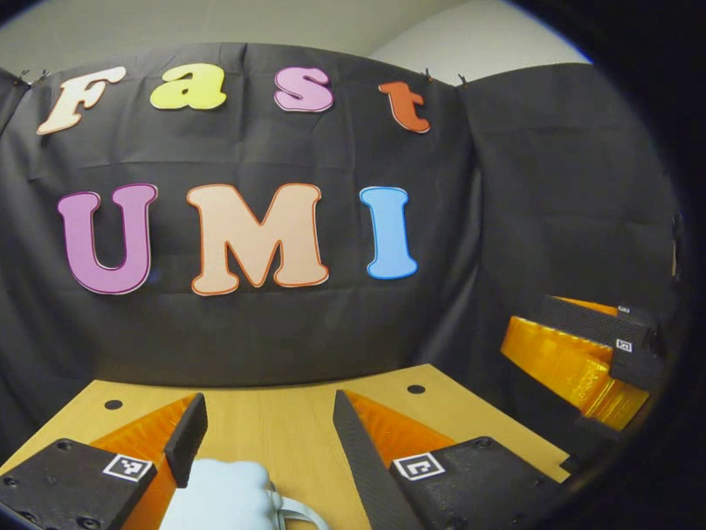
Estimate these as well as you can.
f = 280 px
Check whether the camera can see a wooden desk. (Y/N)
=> Y
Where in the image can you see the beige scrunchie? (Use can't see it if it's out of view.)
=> can't see it
